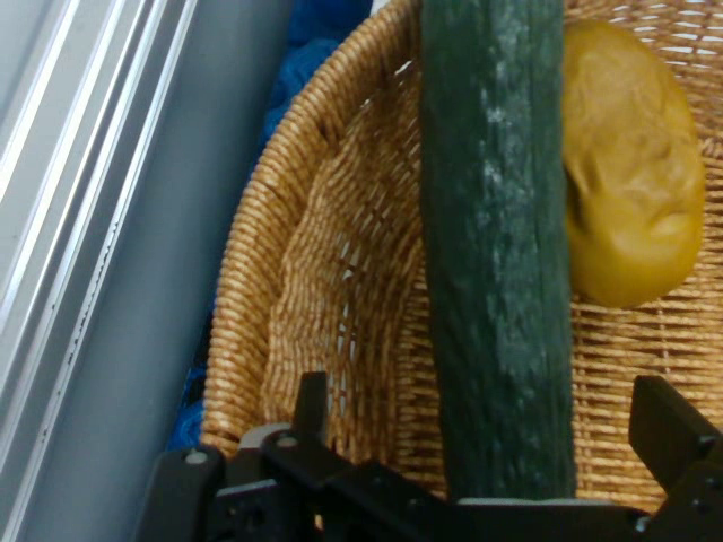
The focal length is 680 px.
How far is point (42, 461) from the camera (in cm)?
38.8
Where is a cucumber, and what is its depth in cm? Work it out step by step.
Pixel: (496, 248)
Endpoints: (426, 251), (567, 247)
Apparent size = √((567 - 426)² + (251 - 247)²) = 141 px
Physical size ≈ 3.6 cm
Distance = focal length × physical size / apparent size = 680 × 3.6 / 141 = 17.4 cm
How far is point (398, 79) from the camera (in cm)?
21.7
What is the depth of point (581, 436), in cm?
22.4
